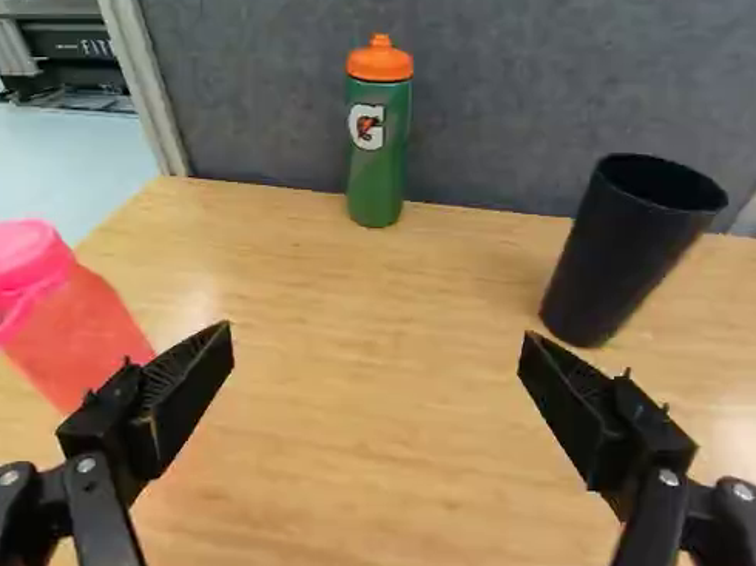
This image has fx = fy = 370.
A gripper closing on the black cup needs an opening of about 8.6 cm.
The physical length of the black cup comes to roughly 17.8 cm.
Depth-wise, of the green bottle and the black cup, the nearer is the black cup.
The black cup and the green bottle sit about 25.9 cm from each other.
